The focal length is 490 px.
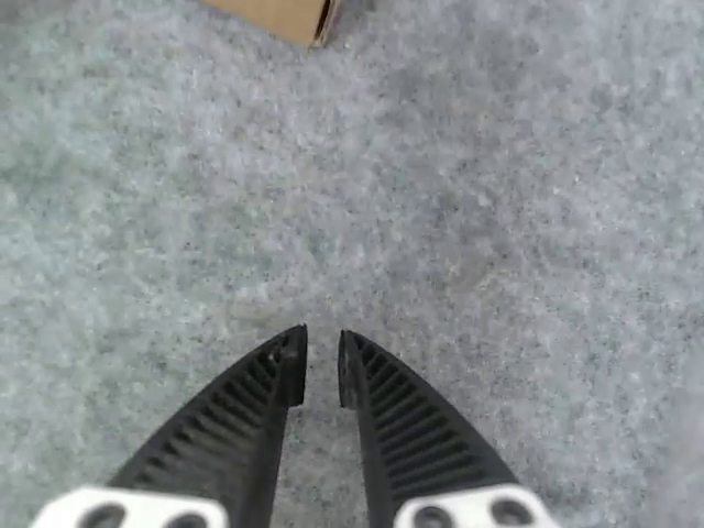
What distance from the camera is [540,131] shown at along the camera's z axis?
159mm

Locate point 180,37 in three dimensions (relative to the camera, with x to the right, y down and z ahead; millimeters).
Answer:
(-51, -64, 141)

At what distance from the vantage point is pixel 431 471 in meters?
0.087

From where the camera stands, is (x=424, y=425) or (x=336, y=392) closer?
(x=424, y=425)

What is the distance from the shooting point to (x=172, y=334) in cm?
13.6

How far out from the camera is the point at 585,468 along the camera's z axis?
0.156 m

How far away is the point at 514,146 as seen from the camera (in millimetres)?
157

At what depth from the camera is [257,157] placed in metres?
0.142

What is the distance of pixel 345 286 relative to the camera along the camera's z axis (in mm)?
145

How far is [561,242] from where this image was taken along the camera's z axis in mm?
158

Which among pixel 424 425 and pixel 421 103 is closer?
pixel 424 425

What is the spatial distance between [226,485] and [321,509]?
67mm

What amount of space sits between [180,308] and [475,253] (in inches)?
3.45

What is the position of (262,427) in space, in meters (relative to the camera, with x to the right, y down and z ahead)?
(-0.019, 0.032, 0.097)

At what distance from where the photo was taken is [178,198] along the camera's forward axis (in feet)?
0.453

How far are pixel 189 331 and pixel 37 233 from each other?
0.047 m

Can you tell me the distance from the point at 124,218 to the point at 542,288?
12.5 cm

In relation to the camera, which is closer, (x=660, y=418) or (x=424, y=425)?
(x=424, y=425)

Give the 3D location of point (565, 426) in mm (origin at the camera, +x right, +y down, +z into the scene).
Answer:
(64, 50, 155)

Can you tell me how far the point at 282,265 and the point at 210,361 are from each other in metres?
0.033

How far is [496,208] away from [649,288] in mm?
59
